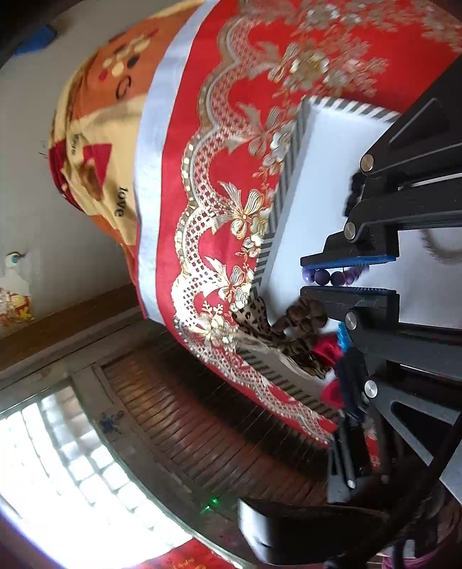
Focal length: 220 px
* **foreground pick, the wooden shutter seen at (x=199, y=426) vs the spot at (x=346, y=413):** spot at (x=346, y=413)
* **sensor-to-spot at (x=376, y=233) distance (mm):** 68
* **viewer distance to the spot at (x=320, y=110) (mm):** 161
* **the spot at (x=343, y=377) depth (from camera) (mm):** 154
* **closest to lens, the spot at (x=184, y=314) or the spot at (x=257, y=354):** spot at (x=257, y=354)
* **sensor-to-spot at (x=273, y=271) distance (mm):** 265
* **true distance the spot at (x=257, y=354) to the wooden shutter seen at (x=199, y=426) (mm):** 287
